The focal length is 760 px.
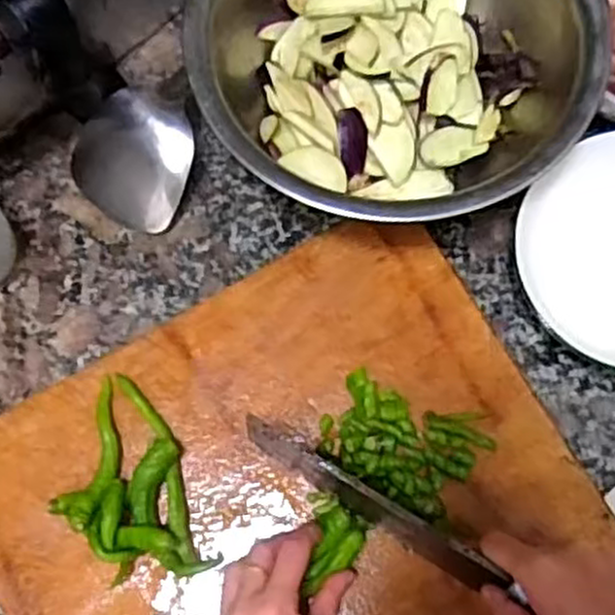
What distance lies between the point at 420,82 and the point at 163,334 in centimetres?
25.3

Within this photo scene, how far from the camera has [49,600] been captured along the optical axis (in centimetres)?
49.3

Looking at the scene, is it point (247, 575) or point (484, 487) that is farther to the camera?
point (484, 487)

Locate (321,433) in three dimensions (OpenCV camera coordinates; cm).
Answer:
(0.9, 8.7, 51.5)

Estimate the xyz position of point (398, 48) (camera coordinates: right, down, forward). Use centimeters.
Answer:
(6.4, -18.1, 55.5)

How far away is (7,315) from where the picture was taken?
1.848 feet

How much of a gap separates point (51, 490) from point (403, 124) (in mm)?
352

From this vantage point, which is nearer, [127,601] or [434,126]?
[127,601]

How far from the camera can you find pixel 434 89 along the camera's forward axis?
0.55m

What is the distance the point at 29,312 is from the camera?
564mm

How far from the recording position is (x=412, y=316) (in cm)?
53.5

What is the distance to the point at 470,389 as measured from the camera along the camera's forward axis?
524mm

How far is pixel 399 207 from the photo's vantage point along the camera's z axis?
0.50 metres

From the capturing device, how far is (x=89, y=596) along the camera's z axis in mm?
496

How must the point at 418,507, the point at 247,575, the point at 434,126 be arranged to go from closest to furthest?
the point at 247,575 → the point at 418,507 → the point at 434,126

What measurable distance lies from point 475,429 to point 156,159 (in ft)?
1.00

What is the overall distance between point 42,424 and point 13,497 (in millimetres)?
53

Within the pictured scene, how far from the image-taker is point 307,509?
0.50 meters

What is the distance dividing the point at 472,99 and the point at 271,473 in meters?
0.30

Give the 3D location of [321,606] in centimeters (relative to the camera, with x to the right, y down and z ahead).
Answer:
(0.8, 18.4, 45.3)

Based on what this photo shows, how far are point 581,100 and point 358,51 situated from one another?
5.99 inches

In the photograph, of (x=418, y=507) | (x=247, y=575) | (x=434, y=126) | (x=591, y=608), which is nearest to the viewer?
(x=591, y=608)

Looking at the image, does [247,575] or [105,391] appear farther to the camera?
[105,391]
